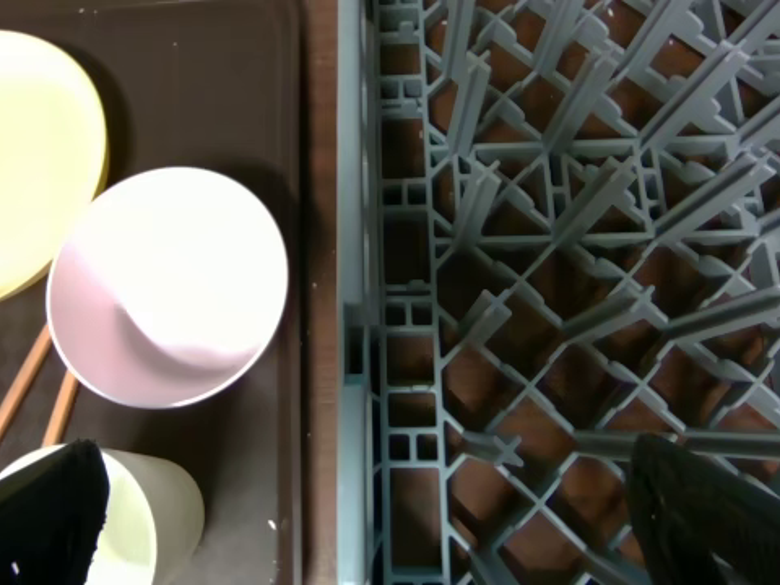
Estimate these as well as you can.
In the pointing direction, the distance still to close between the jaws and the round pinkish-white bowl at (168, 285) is 198 mm.
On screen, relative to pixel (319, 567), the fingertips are higher.
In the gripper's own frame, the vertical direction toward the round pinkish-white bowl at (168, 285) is down.
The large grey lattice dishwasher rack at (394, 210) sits 210 mm from the gripper's fingertips.
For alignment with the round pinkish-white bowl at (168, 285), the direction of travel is left.
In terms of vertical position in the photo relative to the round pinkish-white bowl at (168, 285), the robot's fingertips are further down.
